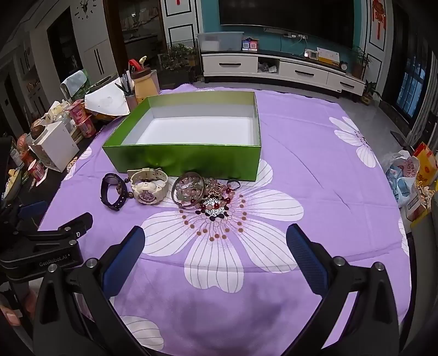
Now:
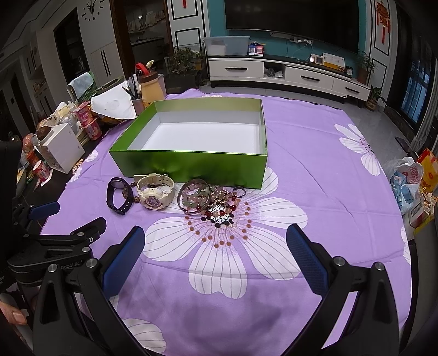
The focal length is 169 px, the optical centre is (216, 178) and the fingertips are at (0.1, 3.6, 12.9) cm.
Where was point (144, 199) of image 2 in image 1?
[137, 194]
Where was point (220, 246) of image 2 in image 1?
[215, 240]
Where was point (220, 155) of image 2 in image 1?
[214, 147]
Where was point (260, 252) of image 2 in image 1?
[256, 245]
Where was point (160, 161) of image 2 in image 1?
[154, 155]
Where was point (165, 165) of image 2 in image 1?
[159, 159]
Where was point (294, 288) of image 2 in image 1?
[293, 281]
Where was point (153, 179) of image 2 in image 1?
[147, 174]
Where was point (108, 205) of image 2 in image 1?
[102, 201]
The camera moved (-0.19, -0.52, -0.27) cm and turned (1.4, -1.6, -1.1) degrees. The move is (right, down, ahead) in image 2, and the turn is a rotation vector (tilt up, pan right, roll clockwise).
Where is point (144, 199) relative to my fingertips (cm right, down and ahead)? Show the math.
In image 1: (137, 194)
Lens distortion: small
Corrected for the turn = (137, 194) rotated by (-1.4, 1.6, 1.1) degrees = (142, 196)
Parallax in y = 196 - 199 = -3 px, too small to triangulate
Depth ~ 23.8 cm
Right of the camera ~ -11.0 cm
Down from the camera ~ 3.3 cm
From the fingertips = (right, down, depth) - fingertips = (-11.0, 3.3, 23.8) - (0.1, 3.6, 12.9) = (-11.1, -0.3, 10.9) cm
Would closing now pinch that exact spot? no
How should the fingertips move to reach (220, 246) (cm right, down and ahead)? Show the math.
In image 1: (215, 240)
Lens distortion: small
Corrected for the turn = (215, 240) rotated by (-1.4, 1.6, 1.1) degrees = (218, 245)
Parallax in x = 218 - 220 = -2 px, too small to triangulate
Depth ~ 21.8 cm
Right of the camera ~ 0.5 cm
Down from the camera ~ 9.4 cm
From the fingertips = (right, down, depth) - fingertips = (0.5, 9.4, 21.8) - (0.1, 3.6, 12.9) = (0.4, 5.8, 8.9) cm
Would closing now pinch that exact spot? no
